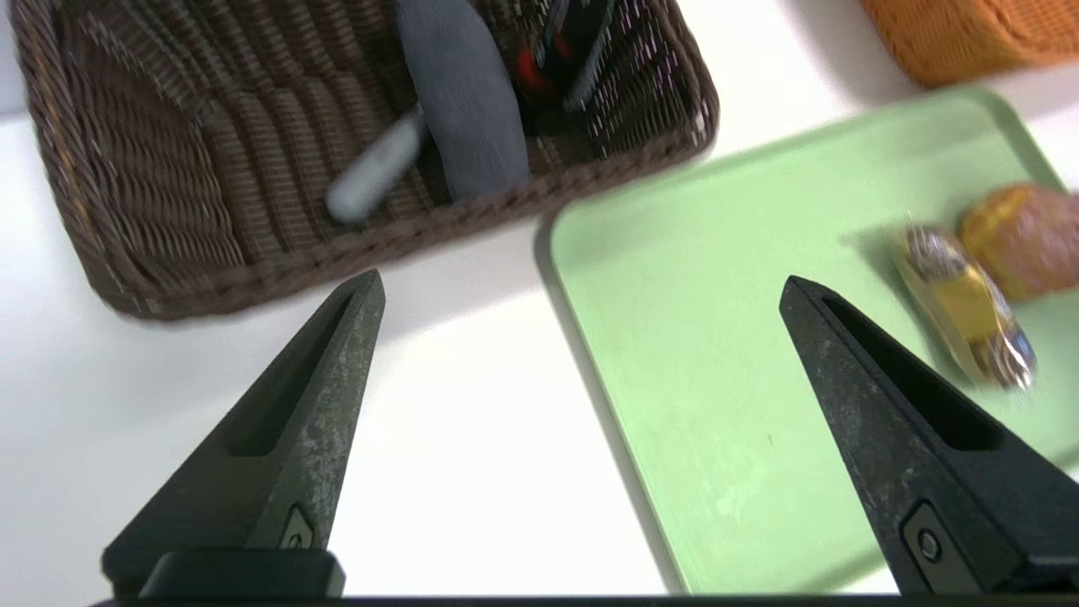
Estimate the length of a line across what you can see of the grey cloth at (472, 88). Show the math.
Real size ≈ 5.2 cm
Edge pixels: (420, 105), (508, 77)
Apparent size = √((508 - 420)² + (105 - 77)²) = 92 px
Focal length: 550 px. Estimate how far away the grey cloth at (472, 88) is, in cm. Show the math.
Distance from the camera = focal length · real size / apparent size = 550 · 5.2 / 92 = 31.1 cm
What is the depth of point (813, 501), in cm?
32.3
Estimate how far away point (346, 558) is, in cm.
28.9
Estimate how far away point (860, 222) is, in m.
0.379
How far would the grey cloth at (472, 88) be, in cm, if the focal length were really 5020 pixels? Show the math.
Distance from the camera = focal length · real size / apparent size = 5020 · 5.2 / 92 = 283.7 cm
